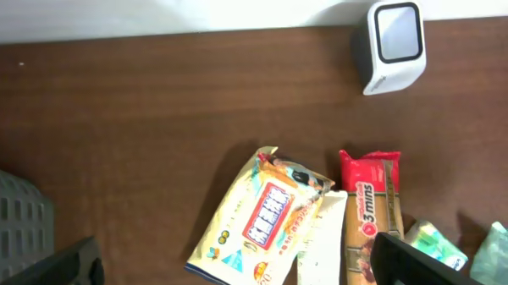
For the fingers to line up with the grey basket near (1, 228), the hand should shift 24.5 cm left.
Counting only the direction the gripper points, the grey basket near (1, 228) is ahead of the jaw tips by 14.7 cm.
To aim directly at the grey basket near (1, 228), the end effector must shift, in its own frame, down.
